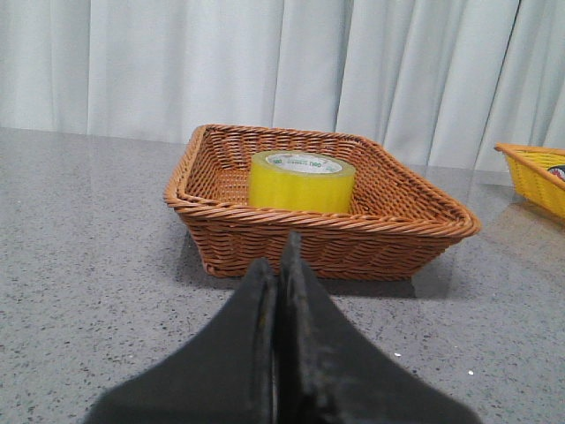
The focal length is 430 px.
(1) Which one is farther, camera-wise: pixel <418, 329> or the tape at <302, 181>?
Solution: tape at <302, 181>
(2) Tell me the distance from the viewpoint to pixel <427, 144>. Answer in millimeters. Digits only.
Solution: 821
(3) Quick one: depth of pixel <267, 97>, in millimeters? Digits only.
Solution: 750
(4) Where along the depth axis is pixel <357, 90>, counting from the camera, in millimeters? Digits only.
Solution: 759
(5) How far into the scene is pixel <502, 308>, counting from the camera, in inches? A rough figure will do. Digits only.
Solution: 13
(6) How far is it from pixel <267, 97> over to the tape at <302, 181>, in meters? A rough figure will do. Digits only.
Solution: 0.38
